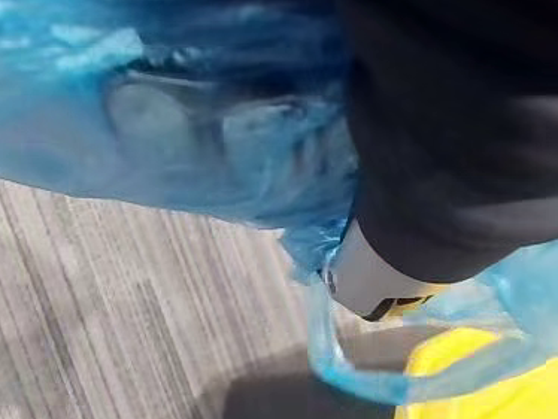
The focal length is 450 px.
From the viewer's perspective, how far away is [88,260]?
2.072 ft

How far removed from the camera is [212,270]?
0.712 meters

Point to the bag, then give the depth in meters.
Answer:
(103,111), 0.098 meters

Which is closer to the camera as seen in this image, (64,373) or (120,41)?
(120,41)

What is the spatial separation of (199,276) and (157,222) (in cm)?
9.7

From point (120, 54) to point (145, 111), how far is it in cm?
1.1

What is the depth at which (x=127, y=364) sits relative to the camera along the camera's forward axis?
2.044 ft

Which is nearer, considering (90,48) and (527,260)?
(90,48)

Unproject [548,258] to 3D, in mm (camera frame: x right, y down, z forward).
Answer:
(79, 14, 121)

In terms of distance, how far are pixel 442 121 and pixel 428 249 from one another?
31 millimetres

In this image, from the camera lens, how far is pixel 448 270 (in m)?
0.088

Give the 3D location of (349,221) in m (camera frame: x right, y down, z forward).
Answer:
(0.017, 0.003, 0.105)

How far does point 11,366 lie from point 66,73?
1.891ft

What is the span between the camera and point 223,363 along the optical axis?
0.684 m

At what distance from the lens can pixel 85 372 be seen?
1.968ft

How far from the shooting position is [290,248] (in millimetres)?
141

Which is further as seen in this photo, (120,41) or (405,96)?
(120,41)

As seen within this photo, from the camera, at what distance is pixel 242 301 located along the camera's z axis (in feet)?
2.376
